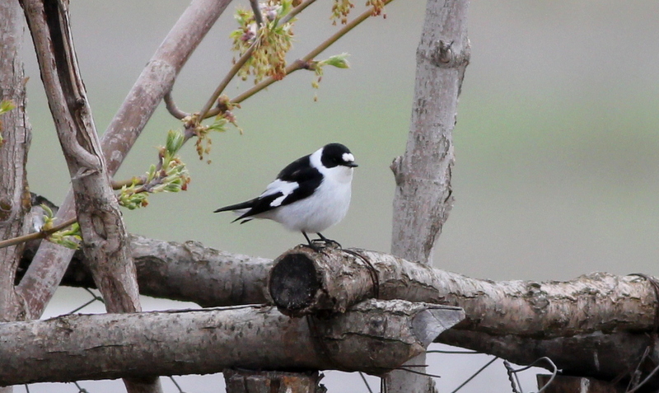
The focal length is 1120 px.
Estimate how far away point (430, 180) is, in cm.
97.7
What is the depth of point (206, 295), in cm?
100.4
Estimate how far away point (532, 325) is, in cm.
87.9
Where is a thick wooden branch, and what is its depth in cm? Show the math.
Pixel: (464, 292)
Endpoints: (273, 275), (651, 311)
Span in pixels = √((651 − 273)² + (311 − 275)²) = 380 px
Actual span ≈ 28.8 cm
Depth = focal length × actual span / span in pixels = 1120 × 28.8 / 380 = 84.9 cm
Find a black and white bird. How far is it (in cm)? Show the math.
Pixel: (306, 193)
Endpoints: (233, 221), (357, 165)
Span in pixels = √((357 − 233)² + (221 − 165)²) = 136 px
Actual span ≈ 12.6 cm
Depth = focal length × actual span / span in pixels = 1120 × 12.6 / 136 = 103.8 cm
